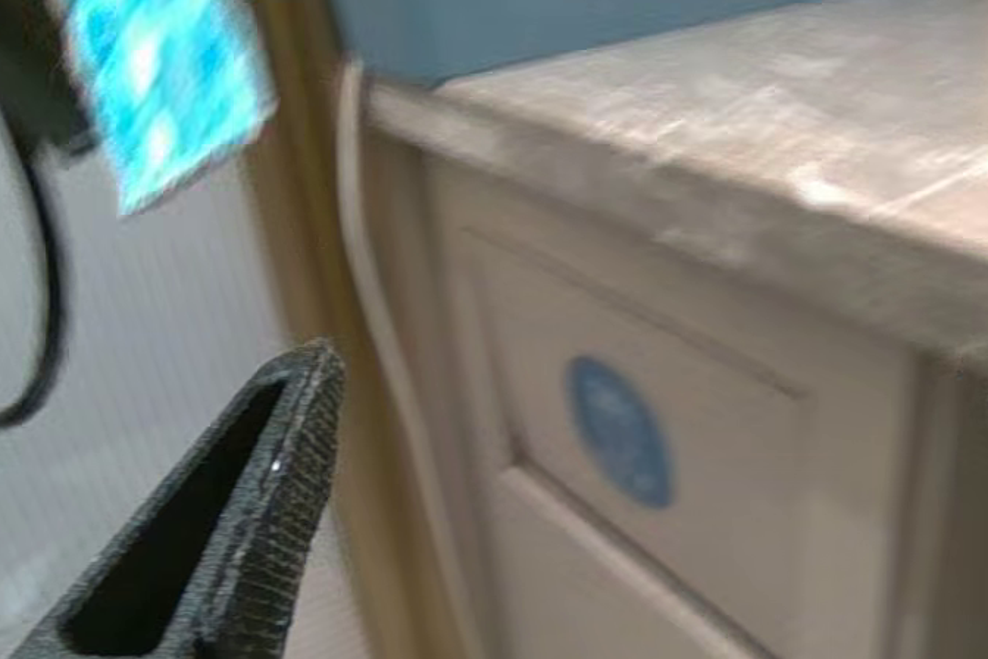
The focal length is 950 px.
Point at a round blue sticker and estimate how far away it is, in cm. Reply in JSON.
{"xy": [616, 422], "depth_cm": 58.3}
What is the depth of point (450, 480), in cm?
77.6
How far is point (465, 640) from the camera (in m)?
0.85
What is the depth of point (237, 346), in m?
0.74
